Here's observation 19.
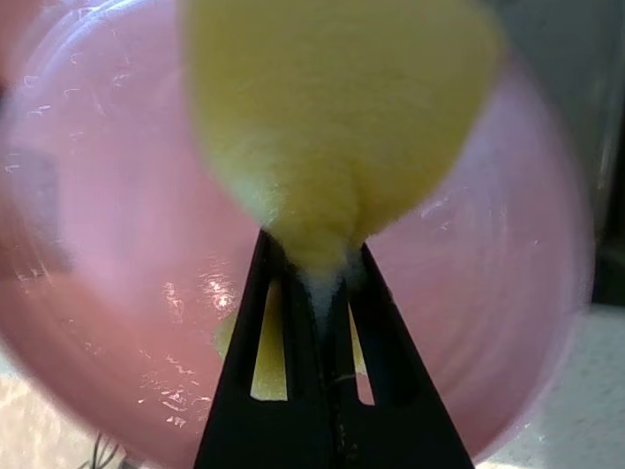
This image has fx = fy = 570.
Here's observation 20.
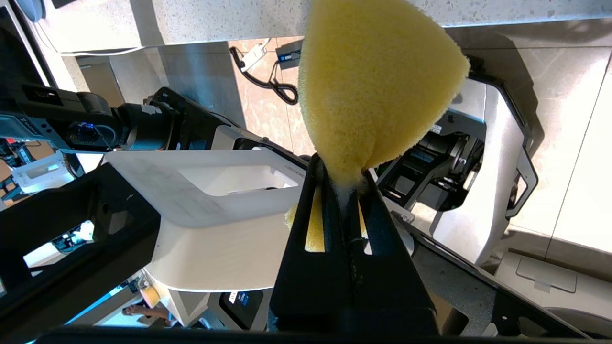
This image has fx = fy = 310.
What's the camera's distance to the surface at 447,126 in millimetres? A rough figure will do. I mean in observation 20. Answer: 1046 millimeters
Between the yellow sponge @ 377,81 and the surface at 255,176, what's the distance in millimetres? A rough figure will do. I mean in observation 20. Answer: 356 millimeters
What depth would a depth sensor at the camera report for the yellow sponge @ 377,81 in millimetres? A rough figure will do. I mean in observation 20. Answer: 102 millimeters
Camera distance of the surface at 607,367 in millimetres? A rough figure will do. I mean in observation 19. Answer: 346 millimeters
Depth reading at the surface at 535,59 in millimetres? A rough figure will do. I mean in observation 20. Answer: 1088 millimeters
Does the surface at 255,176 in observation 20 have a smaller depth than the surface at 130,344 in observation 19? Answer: nope
